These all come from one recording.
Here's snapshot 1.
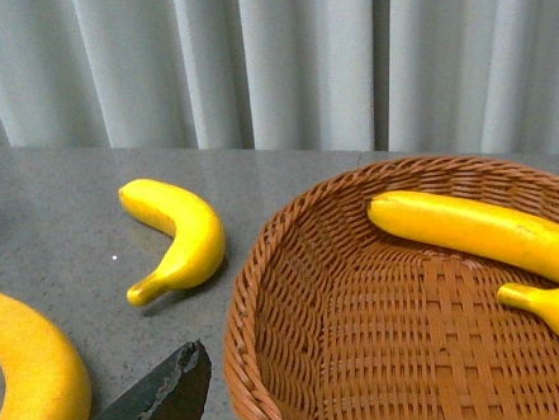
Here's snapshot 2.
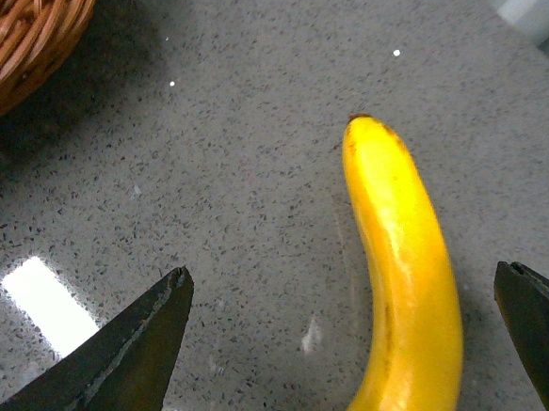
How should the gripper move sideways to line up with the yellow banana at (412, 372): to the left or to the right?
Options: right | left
right

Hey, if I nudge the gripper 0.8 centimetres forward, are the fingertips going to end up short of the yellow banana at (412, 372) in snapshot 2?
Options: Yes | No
Yes

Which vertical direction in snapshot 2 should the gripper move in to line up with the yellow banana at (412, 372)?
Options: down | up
down

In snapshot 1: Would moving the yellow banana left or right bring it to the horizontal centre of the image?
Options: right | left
left

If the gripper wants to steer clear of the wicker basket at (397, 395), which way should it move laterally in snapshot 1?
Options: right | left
left

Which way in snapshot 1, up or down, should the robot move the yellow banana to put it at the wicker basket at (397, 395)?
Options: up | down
down

